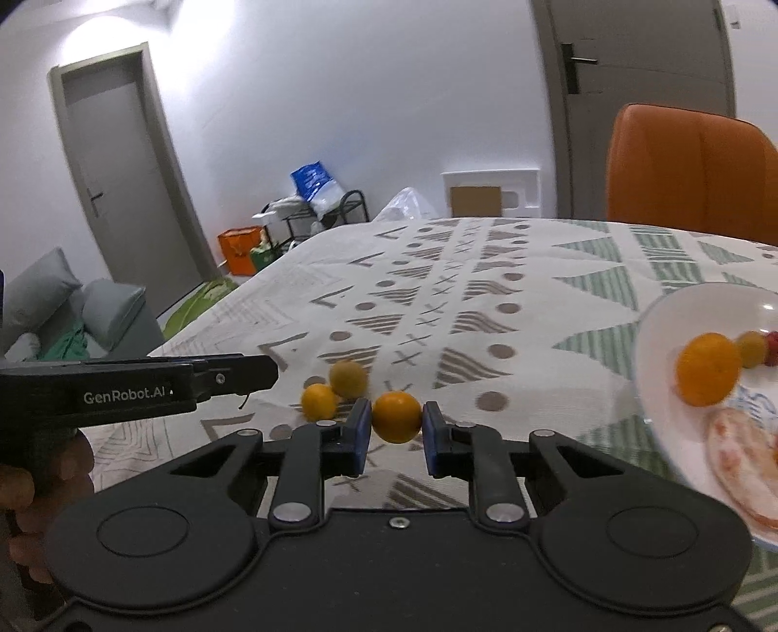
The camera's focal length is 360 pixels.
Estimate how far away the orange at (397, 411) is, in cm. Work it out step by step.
Physical size: about 2.0 cm
Edge pixels: (397, 391), (397, 444)
Size in the image = 444 - 391 = 53 px
Distance = focal length * physical size / size in the image = 360 * 2.0 / 53 = 13.6 cm
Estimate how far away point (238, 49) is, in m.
1.607
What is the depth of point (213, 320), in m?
0.378
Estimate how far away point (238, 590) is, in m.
0.037
